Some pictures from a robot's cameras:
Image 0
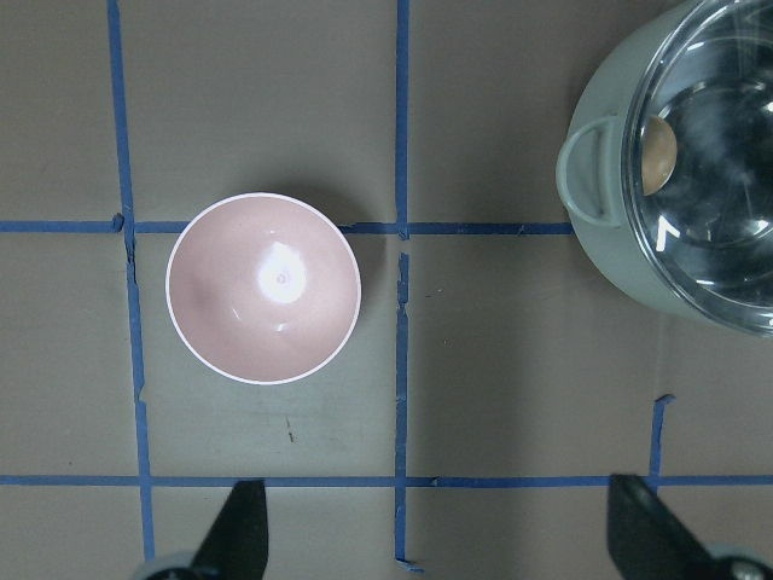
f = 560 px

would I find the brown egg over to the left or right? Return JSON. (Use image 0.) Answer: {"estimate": "right"}
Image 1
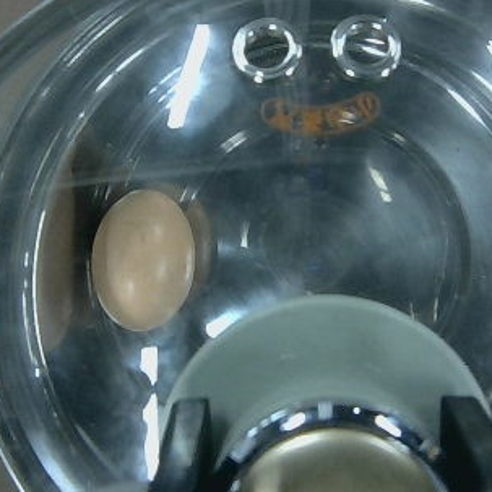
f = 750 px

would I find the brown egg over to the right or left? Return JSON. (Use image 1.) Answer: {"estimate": "left"}
